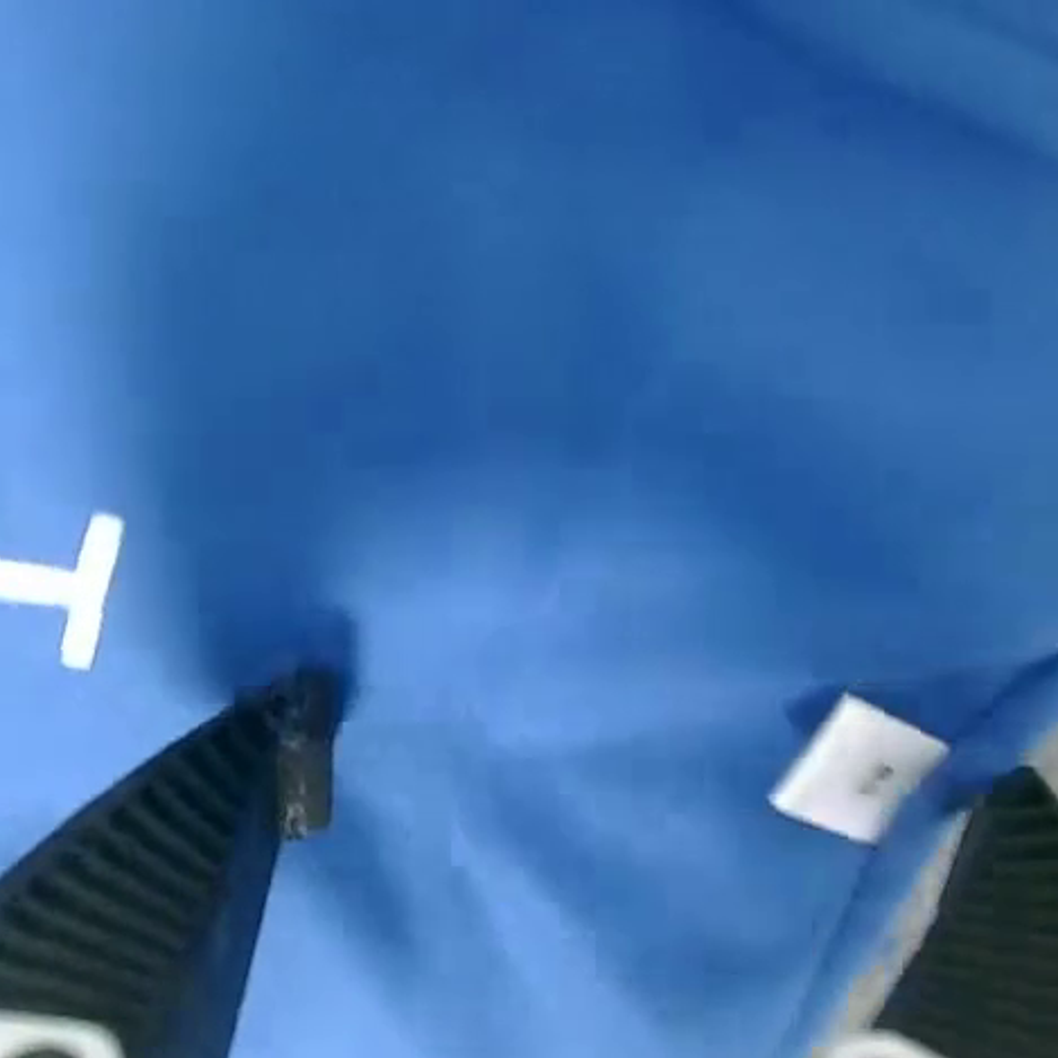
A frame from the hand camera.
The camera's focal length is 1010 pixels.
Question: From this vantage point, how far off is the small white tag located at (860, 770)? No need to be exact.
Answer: 14 centimetres.

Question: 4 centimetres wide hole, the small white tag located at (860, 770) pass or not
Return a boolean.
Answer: True

